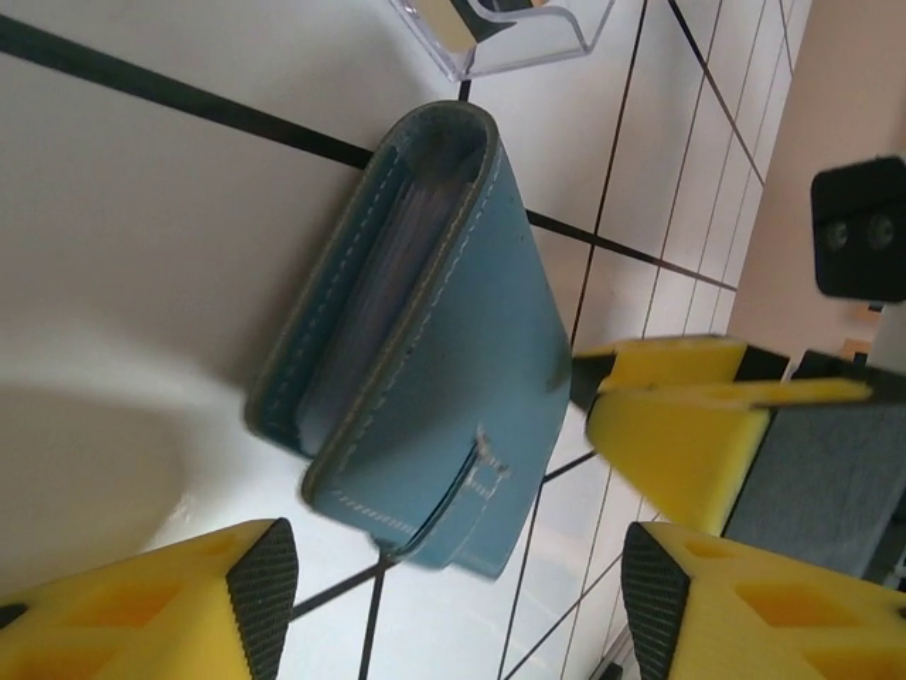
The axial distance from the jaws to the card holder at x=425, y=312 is 15 mm.
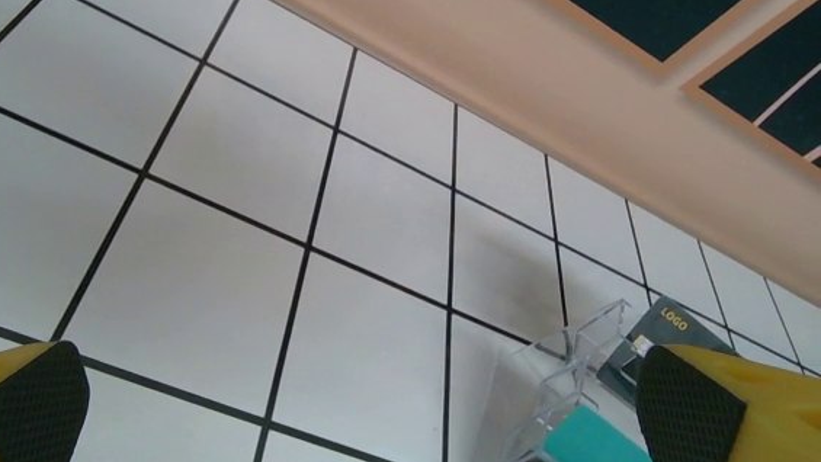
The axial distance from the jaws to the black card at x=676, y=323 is 151 mm.
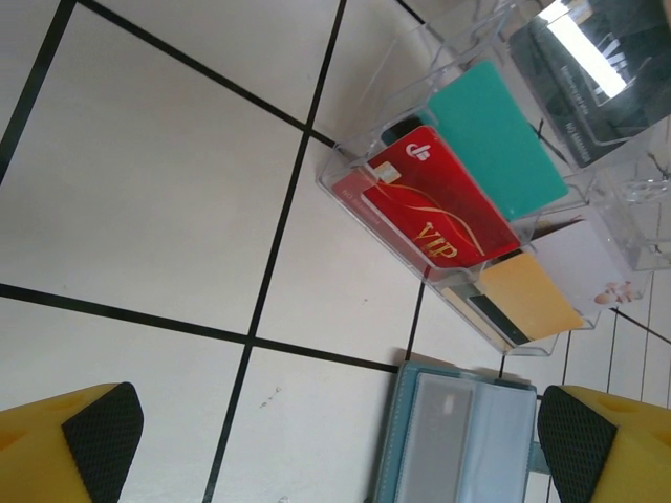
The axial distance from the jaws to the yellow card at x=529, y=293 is 139 mm.
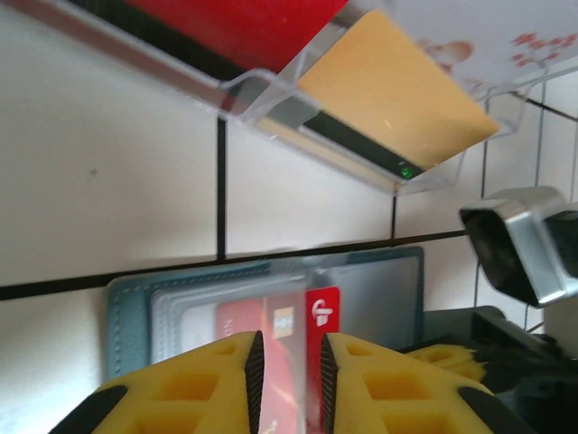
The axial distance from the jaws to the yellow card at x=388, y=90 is 58 mm.
